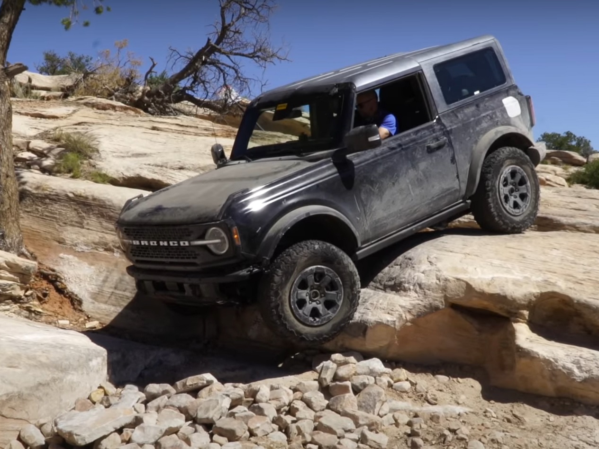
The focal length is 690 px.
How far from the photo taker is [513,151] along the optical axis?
674 cm

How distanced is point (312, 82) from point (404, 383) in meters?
2.85

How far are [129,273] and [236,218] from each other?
1.32 meters

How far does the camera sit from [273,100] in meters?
6.50

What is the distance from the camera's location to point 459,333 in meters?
5.75

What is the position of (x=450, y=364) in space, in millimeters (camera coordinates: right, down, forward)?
(1242, 1157, 5669)

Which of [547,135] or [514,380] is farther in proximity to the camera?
[547,135]

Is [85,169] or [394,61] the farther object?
[85,169]

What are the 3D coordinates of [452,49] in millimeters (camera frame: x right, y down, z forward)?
(1497, -1720, 6744)

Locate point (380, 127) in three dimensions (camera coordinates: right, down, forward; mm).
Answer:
(716, -864, 6096)

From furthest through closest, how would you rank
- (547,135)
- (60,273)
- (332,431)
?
(547,135), (60,273), (332,431)

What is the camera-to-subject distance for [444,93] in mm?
6480

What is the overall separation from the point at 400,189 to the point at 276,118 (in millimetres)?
1396

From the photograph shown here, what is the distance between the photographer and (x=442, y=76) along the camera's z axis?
21.5 feet

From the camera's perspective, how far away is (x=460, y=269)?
5823 mm

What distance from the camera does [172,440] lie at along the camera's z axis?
4.40m

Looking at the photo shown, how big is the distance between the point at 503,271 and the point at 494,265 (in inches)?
4.4

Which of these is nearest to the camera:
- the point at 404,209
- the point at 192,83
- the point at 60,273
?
the point at 404,209

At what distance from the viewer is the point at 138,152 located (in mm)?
10261

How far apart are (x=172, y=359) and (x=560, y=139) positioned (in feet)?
104

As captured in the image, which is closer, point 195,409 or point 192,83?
point 195,409

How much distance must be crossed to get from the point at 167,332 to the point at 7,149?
278 cm

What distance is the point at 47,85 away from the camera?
57.1ft
